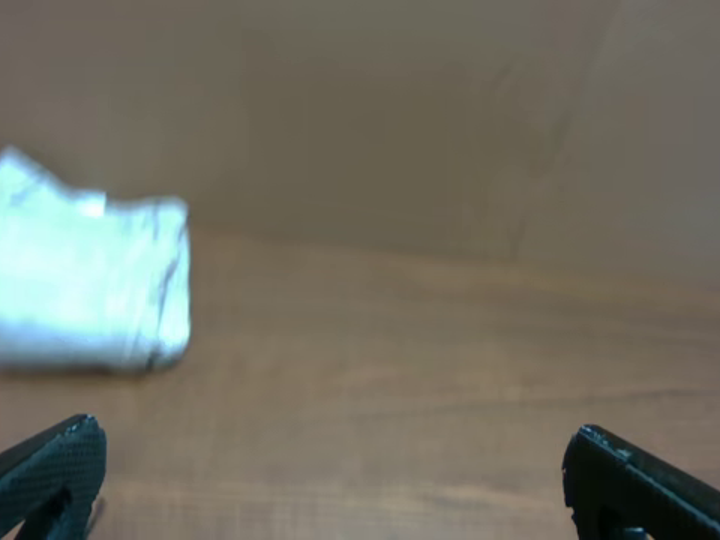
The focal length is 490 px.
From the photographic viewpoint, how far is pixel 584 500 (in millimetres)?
91

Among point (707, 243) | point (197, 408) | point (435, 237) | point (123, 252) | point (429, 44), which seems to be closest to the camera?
point (197, 408)

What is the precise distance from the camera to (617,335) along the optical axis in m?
0.571

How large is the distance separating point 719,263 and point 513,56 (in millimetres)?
473

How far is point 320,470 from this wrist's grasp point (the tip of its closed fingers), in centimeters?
24.3

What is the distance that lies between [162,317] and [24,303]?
0.308 ft

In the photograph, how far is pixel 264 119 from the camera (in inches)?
21.41

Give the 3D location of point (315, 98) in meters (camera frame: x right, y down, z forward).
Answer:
(-0.050, -0.191, 0.541)

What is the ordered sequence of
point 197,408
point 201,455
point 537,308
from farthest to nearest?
1. point 537,308
2. point 197,408
3. point 201,455

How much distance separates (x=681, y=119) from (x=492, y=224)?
10.33 inches

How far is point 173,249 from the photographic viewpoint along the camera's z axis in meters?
0.437

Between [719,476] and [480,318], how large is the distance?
237 millimetres

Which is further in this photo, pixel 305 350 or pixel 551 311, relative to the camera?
pixel 551 311

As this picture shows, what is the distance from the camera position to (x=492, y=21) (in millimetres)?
530

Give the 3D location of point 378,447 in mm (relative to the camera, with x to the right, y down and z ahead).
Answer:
(13, 126, 344)

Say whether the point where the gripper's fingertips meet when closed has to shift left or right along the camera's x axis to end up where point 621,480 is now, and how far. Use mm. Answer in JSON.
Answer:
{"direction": "right", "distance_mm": 47}

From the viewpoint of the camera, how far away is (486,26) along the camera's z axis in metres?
0.530

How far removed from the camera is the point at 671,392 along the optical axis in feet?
1.603

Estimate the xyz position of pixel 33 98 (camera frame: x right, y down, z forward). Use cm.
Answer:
(-34.6, -18.2, 49.8)

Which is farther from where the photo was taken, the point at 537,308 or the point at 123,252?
the point at 537,308

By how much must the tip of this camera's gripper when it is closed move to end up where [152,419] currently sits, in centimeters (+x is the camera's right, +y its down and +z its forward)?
(-13.6, 6.7, 22.8)

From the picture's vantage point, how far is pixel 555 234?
0.677 meters

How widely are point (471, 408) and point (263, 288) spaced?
0.236 meters

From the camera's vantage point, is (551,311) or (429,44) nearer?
(429,44)

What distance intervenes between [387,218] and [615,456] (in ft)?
1.817

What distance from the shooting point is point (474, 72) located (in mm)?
554

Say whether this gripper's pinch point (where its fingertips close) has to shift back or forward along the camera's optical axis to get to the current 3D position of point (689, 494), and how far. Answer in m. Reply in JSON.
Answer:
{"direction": "back", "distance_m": 0.027}
